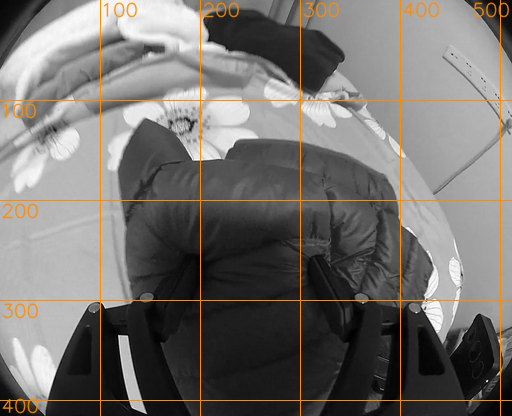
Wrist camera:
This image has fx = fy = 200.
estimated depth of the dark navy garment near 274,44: 0.31 meters
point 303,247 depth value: 0.12 meters
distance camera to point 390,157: 0.37 meters
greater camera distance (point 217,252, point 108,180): point 108,180
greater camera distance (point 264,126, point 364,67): point 364,67
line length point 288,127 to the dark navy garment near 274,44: 0.21 meters
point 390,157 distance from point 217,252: 0.45 meters
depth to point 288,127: 0.32 meters
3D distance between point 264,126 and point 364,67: 0.97 meters
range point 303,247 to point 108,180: 0.25 meters
